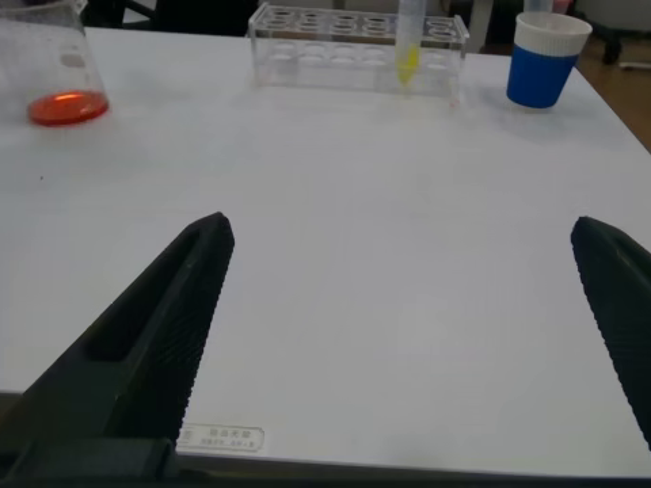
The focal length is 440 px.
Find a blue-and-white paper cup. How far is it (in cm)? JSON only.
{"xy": [552, 34], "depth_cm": 43.7}
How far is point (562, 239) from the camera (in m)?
0.34
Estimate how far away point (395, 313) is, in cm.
28.2
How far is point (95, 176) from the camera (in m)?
0.37
